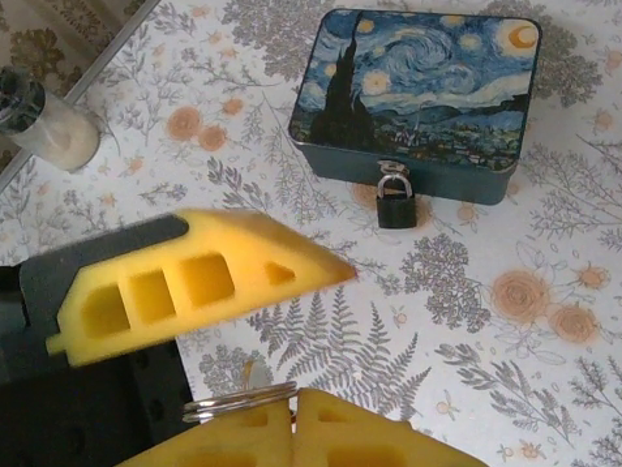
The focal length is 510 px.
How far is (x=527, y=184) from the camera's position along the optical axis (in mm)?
427

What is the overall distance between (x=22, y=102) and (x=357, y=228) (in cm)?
32.5

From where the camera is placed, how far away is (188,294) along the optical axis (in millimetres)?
106

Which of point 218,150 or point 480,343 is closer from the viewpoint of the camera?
point 480,343

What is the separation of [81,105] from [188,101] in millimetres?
140

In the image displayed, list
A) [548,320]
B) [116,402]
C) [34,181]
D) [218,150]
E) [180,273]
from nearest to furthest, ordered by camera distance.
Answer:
1. [180,273]
2. [116,402]
3. [548,320]
4. [218,150]
5. [34,181]

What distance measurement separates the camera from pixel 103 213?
52.1 centimetres

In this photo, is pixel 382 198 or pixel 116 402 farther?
pixel 382 198

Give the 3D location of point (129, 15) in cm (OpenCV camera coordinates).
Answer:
(-24.4, -29.3, 66.4)

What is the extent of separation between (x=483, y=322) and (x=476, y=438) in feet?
0.28

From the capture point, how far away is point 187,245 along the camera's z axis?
107mm

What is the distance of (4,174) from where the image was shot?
2.027ft

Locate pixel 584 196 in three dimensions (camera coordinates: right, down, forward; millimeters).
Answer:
(218, -30, 413)

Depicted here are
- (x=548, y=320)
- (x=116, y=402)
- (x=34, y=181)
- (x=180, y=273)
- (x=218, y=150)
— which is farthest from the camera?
(x=34, y=181)

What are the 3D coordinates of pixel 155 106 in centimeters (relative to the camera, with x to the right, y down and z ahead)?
(-17.0, -13.9, 54.6)

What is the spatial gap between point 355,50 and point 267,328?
24.5 cm

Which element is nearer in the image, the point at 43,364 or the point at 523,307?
the point at 43,364

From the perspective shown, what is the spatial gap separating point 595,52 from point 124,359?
46.5 centimetres

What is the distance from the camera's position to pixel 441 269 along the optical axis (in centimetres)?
42.4

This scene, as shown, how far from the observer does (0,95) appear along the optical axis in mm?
448

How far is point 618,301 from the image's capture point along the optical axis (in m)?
0.39

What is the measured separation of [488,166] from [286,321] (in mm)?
207

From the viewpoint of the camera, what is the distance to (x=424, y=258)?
0.43 meters
